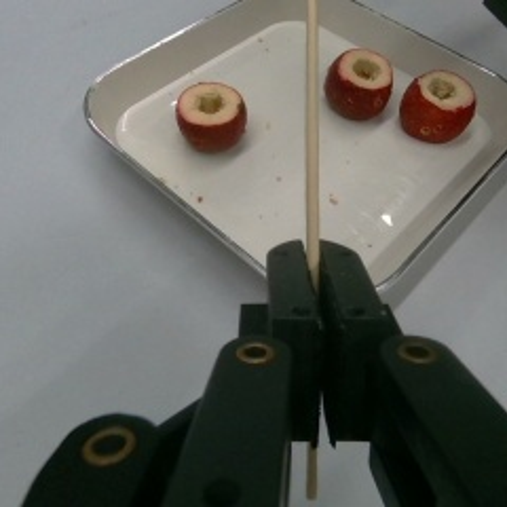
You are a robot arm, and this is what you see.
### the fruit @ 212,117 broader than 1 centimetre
yes

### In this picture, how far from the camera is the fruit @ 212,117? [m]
Depth: 0.184 metres.

